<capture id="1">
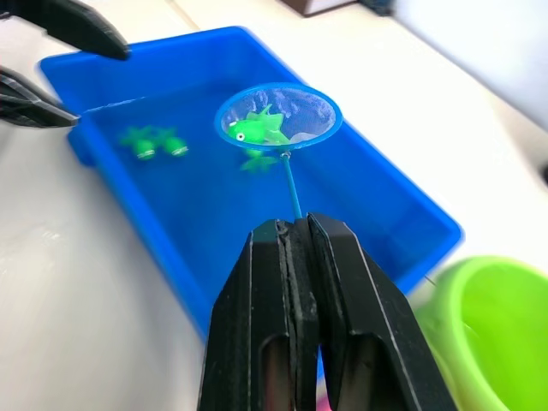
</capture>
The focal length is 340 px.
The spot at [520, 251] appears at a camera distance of 34 cm.
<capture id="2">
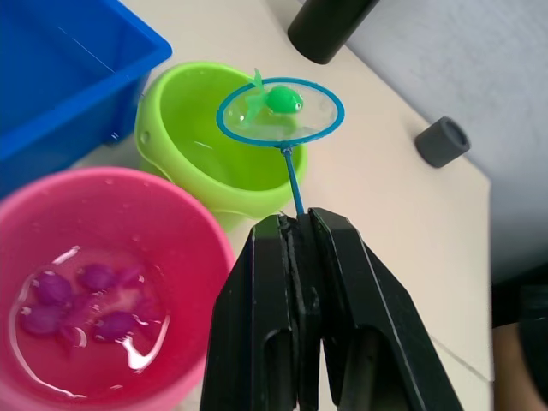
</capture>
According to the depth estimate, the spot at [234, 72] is 24 cm from the camera.
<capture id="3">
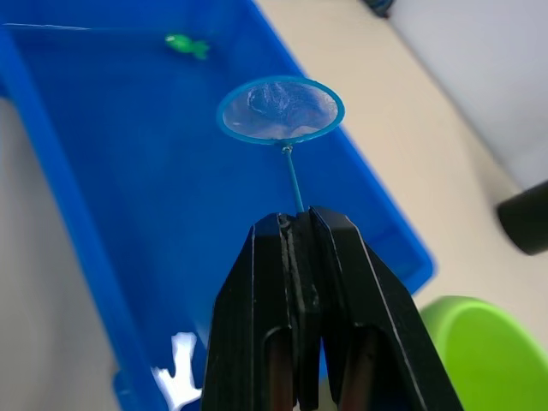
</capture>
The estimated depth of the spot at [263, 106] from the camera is 19 cm.
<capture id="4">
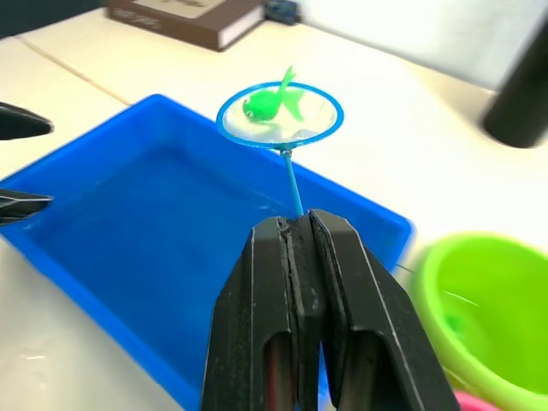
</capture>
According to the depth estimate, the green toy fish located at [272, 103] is 21 cm from the camera.
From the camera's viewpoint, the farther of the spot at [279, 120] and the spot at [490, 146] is the spot at [490, 146].
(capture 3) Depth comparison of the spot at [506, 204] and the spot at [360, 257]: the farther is the spot at [506, 204].
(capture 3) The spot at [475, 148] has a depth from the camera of 52 cm.
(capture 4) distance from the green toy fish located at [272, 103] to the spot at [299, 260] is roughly 15 cm
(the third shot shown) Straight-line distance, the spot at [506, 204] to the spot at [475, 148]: 12 cm.
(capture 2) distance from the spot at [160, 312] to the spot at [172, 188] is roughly 8 cm
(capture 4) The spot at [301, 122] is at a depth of 21 cm.
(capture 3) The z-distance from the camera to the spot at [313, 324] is 6 cm.
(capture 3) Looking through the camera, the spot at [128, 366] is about 12 cm away.
